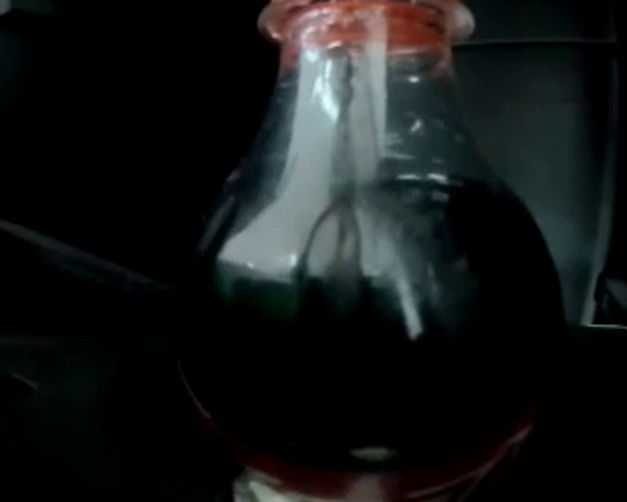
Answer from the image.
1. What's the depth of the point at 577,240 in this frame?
I'd estimate 17.7 cm.
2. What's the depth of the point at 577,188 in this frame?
I'd estimate 16.5 cm.
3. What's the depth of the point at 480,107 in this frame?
I'd estimate 18.4 cm.
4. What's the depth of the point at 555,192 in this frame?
I'd estimate 17.5 cm.
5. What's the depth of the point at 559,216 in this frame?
I'd estimate 17.9 cm.
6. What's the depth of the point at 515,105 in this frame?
I'd estimate 17.0 cm.
